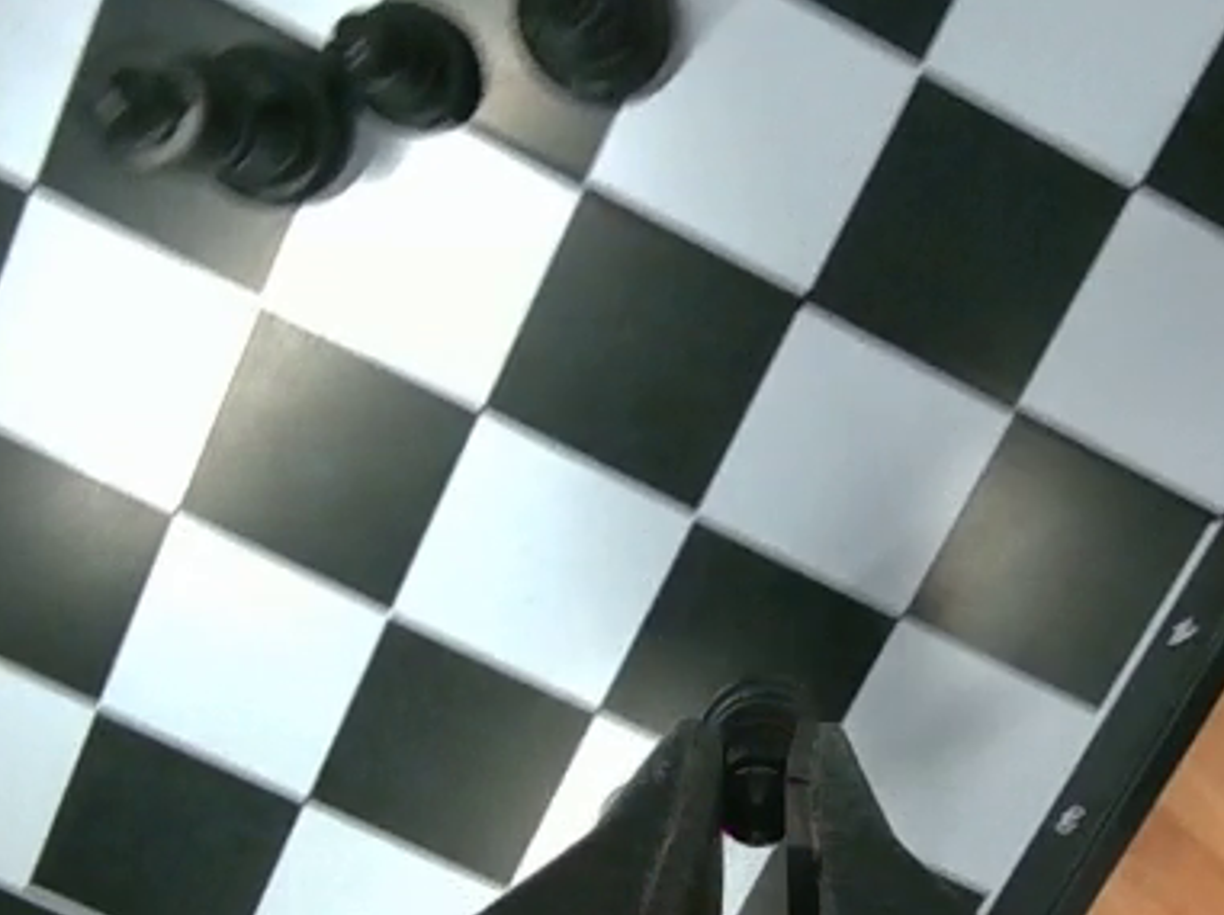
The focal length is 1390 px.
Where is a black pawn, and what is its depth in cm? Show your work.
Pixel: (595, 11)
Opposite edges: (518, 19), (673, 19)
Size in the image = 673 - 518 = 155 px
Actual size ≈ 1.9 cm
Depth = focal length · actual size / size in the image = 1390 · 1.9 / 155 = 17.0 cm
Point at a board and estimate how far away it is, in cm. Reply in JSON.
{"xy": [133, 550], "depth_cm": 18.8}
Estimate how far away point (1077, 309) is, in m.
0.181
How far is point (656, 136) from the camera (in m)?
0.175
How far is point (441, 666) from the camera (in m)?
0.193
